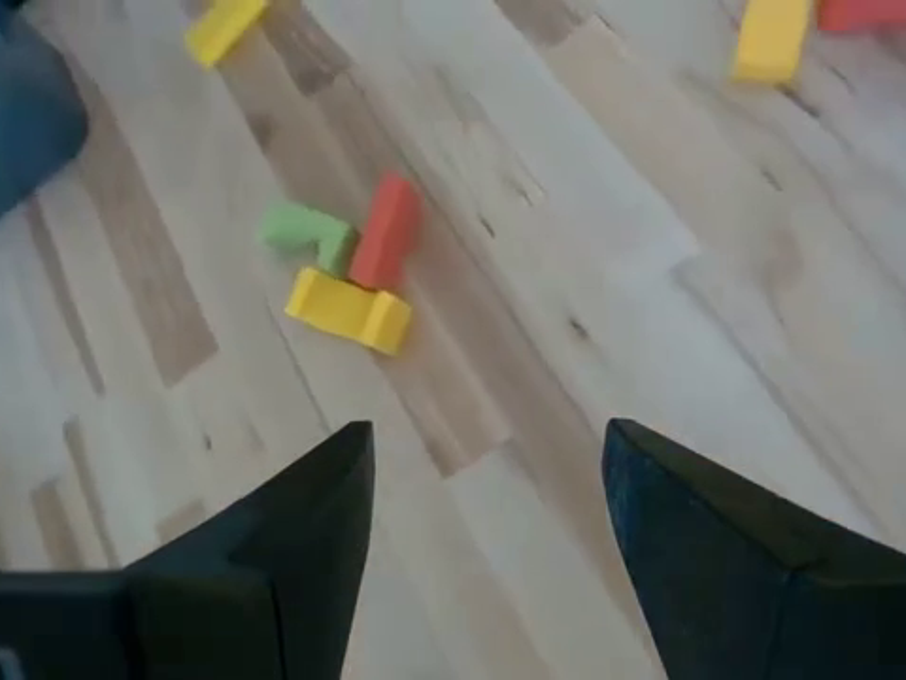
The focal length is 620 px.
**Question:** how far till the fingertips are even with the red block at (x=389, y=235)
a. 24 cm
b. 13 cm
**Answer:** a. 24 cm

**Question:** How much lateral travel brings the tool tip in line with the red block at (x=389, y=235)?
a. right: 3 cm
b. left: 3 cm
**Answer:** b. left: 3 cm

